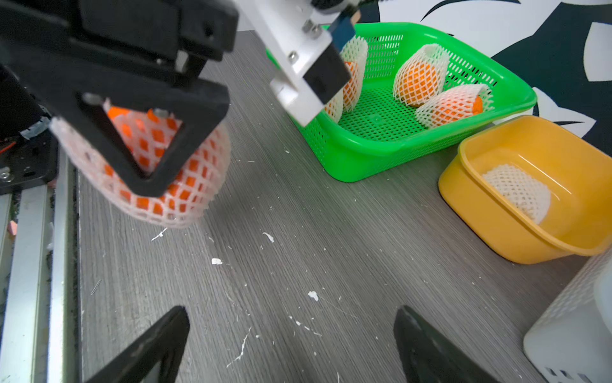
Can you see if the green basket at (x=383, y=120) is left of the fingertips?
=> No.
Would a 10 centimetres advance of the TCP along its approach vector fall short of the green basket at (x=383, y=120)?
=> Yes.
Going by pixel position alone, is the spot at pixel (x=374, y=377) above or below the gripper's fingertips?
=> Below.
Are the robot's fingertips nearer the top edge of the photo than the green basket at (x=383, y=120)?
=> No.
